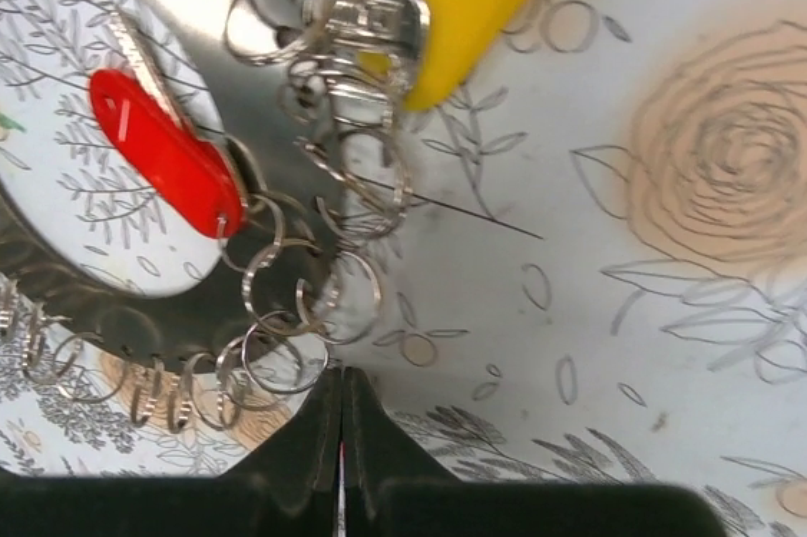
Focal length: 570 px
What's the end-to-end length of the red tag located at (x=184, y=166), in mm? 50 millimeters end to end.
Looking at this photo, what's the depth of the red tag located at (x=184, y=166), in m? That's 0.129 meters.
